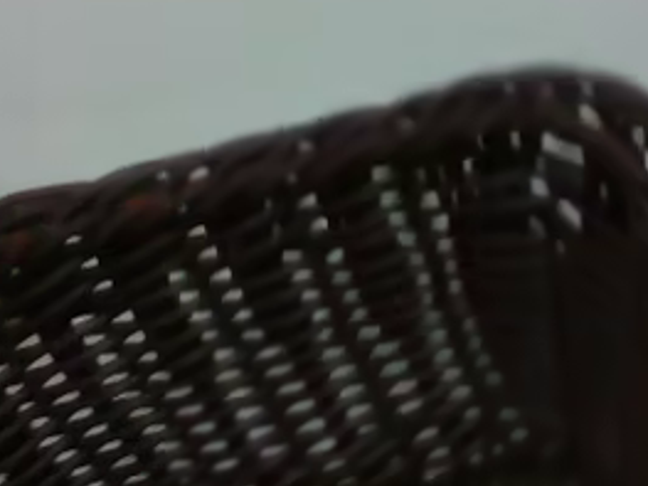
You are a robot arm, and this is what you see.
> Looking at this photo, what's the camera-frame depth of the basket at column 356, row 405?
about 36.1 centimeters
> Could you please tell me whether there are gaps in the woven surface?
Yes, there are many small gaps in it.
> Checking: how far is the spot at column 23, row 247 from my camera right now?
about 31.6 centimeters
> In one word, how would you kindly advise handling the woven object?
Gently
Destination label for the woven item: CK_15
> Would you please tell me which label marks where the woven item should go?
Label CK_15
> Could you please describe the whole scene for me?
A dark brown woven object, resembling wicker, fills most of the view, with a thick braided rim along its top. Light shows through many small gaps in the weave. Behind it is a plain, pale grey-green background, and the picture is rather blurry.
